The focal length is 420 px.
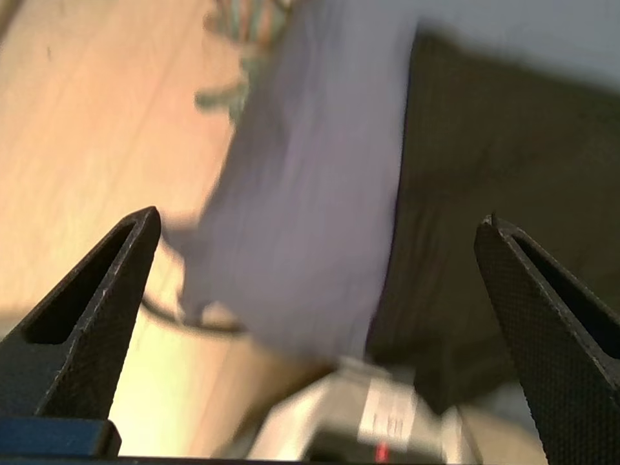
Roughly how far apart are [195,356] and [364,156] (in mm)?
855

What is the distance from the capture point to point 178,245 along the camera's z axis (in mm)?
535

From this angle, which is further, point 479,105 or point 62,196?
point 62,196

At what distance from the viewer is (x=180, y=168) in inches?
47.28

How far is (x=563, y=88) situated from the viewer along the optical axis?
564mm

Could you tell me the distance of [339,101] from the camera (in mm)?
506

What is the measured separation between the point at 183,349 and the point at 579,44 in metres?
1.068

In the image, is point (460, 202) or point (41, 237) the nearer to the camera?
point (460, 202)

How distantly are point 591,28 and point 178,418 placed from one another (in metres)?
1.139

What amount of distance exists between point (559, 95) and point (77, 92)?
3.927 ft

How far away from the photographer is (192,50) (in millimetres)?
1263

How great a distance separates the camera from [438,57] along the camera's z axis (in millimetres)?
537

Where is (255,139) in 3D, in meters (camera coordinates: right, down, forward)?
(-0.069, -0.116, 0.523)

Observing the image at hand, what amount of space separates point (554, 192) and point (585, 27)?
24.9 cm

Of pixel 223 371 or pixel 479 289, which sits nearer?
pixel 479 289

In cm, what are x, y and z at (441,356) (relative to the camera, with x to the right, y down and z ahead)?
(15.4, 14.7, 50.1)

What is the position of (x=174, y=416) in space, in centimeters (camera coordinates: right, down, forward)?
(-34.8, 47.0, 104.1)

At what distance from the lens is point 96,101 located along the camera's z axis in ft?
3.887

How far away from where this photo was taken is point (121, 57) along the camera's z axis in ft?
3.995

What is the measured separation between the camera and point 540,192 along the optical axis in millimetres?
537

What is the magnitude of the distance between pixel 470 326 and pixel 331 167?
0.249m
